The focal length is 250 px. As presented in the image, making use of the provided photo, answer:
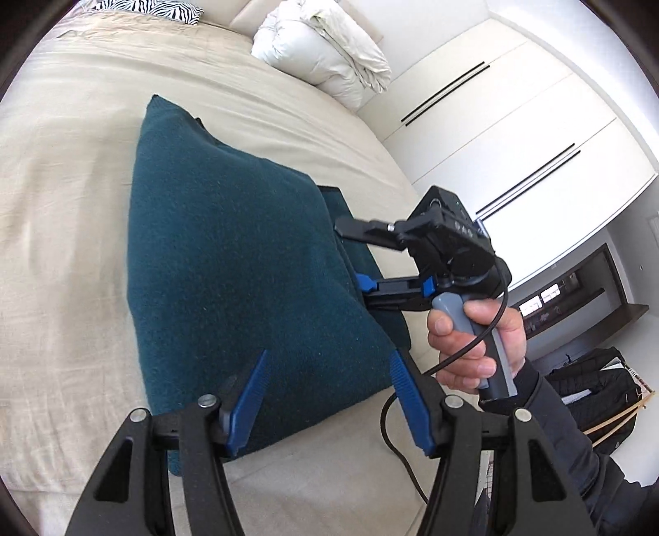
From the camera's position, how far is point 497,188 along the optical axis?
4.406 ft

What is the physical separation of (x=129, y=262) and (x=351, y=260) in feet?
0.839

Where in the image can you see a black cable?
(384, 430)

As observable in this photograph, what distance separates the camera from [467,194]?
1499mm

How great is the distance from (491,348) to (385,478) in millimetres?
169

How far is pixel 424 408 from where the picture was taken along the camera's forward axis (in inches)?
2.79

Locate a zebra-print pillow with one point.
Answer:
[164, 10]

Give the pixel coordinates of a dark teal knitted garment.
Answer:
(231, 264)

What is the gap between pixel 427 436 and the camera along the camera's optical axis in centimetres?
6.2

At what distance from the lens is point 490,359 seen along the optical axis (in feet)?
0.636

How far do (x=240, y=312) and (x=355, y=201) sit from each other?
0.392 m

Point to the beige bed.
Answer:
[61,215]

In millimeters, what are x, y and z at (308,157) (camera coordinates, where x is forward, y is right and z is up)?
(438, -41, 243)

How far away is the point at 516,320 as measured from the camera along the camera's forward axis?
195 millimetres

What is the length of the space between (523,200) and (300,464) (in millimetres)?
1816

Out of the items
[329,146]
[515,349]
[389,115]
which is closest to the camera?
[515,349]

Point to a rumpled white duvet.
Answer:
[325,54]

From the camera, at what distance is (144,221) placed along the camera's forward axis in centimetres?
13.0

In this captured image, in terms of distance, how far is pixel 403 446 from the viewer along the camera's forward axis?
0.788ft

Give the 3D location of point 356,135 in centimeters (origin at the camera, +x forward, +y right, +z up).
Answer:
(84.0, 10.1, 56.8)

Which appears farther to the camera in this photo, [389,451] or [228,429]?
[389,451]

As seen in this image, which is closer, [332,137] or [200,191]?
[200,191]
